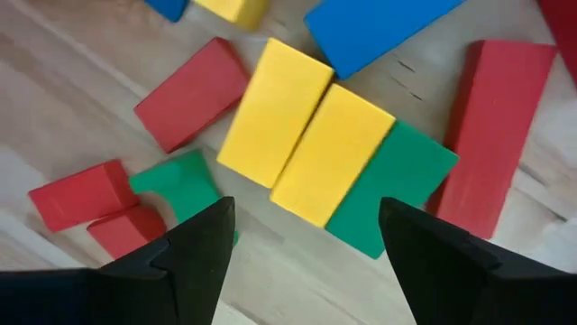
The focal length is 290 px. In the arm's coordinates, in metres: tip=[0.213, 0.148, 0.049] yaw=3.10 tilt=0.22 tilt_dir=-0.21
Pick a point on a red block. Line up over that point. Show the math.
Red block: pixel (195, 96)
Spot straight below the gripper: (324, 182)
Offset right in the image ~ -0.067 m
Offset up in the image ~ 0.037 m
Image right, in the arm's axes = (cos(yaw), sin(yaw)) = (cos(3.10), sin(3.10)) = (-0.999, 0.042)
Image up, in the arm's axes = (-sin(yaw), cos(yaw)) = (-0.042, -0.999)
Move = offset right * image right + offset up * image up = -0.067 * (-0.999, 0.042) + 0.037 * (-0.042, -0.999) = (0.065, -0.040) m
New position = tip + move = (0.213, 0.148) + (0.065, -0.040) = (0.278, 0.108) m
Length of the move = sqrt(0.065**2 + (-0.040)**2) = 0.076 m
Lined up before the move (within 0.02 m)? 0.076 >= 0.02, so no
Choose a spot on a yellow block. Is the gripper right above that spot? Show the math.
Yellow block: pixel (352, 125)
Spot straight below the gripper: (324, 182)
Offset right in the image ~ 0.011 m
Offset up in the image ~ 0.027 m
Image right, in the arm's axes = (cos(yaw), sin(yaw)) = (cos(3.10), sin(3.10)) = (-0.999, 0.042)
Image up, in the arm's axes = (-sin(yaw), cos(yaw)) = (-0.042, -0.999)
Move = offset right * image right + offset up * image up = 0.011 * (-0.999, 0.042) + 0.027 * (-0.042, -0.999) = (-0.012, -0.027) m
New position = tip + move = (0.213, 0.148) + (-0.012, -0.027) = (0.201, 0.121) m
Length of the move = sqrt((-0.012)**2 + (-0.027)**2) = 0.030 m
Lined up (within 0.02 m)? 0.030 >= 0.02, so no
